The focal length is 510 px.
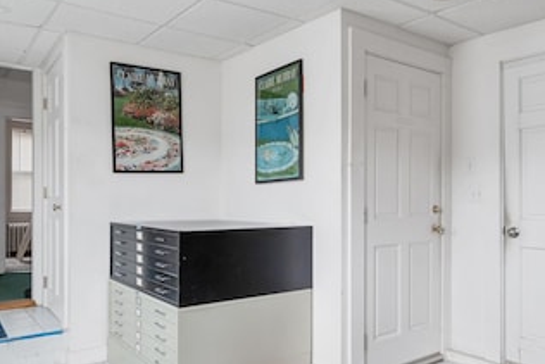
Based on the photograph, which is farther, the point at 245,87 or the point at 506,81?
the point at 245,87

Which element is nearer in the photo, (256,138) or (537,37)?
(537,37)

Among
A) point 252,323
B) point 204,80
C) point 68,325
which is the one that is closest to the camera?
point 252,323

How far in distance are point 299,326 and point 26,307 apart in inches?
110

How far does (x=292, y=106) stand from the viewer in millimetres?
3619

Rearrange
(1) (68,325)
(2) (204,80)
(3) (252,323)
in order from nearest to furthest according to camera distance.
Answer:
(3) (252,323) → (1) (68,325) → (2) (204,80)

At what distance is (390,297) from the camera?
3.47 metres

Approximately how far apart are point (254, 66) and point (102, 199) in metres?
1.57

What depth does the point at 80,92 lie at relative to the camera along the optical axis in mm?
3870

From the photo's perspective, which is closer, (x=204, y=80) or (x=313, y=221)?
(x=313, y=221)

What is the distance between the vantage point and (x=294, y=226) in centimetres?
342

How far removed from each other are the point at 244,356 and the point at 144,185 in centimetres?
168

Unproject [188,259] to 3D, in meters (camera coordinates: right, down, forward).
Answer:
(-0.47, 0.45, 2.92)

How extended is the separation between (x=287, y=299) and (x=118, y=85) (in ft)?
6.93

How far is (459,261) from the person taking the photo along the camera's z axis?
3775mm

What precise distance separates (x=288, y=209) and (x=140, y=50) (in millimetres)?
1775

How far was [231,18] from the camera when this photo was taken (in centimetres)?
344

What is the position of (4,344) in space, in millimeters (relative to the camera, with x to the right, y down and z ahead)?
(-1876, 1144, 3649)

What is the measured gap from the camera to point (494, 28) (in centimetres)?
351

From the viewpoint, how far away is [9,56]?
4.48m

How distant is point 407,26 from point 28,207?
6855mm

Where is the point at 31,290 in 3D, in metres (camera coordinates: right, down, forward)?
(-2.41, 1.10, 5.23)

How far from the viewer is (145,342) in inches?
127
